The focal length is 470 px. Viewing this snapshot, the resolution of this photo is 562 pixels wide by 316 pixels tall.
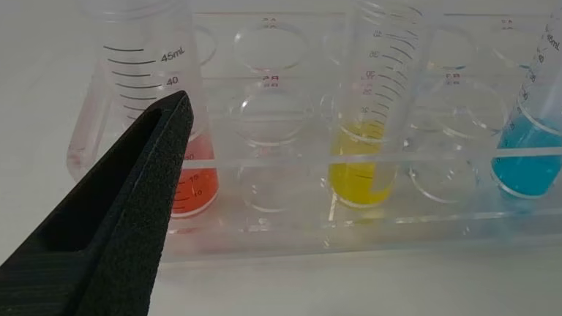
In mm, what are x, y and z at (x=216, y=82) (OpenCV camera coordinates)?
(-38, -46, 287)

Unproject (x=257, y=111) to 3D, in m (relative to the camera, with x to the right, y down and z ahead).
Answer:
(-0.012, -0.027, 0.272)

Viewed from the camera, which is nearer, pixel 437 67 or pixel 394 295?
pixel 394 295

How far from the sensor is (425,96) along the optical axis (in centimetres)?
27.7

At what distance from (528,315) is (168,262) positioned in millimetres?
163

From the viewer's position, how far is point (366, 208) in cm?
23.3

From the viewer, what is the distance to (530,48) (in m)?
0.31

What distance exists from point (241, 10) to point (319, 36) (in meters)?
0.06

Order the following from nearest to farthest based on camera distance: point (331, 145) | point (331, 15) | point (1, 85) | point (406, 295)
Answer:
1. point (406, 295)
2. point (331, 145)
3. point (1, 85)
4. point (331, 15)

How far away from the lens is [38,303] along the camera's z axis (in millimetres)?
70

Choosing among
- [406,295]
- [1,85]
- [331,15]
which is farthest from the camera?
[331,15]

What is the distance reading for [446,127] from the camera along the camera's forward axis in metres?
0.26

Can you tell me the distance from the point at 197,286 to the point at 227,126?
3.45 inches

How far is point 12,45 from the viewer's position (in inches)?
12.04

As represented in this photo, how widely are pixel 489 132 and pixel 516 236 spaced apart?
0.06m

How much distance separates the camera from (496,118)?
26.7cm

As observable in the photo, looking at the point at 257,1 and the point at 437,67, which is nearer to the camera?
the point at 437,67

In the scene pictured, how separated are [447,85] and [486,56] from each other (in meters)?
0.04

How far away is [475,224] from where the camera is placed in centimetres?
22.9

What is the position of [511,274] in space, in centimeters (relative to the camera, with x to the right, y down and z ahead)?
(10.9, 5.5, 21.5)

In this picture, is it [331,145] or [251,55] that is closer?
[331,145]

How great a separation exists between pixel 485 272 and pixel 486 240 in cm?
1.7

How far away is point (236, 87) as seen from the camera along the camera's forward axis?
28.4cm
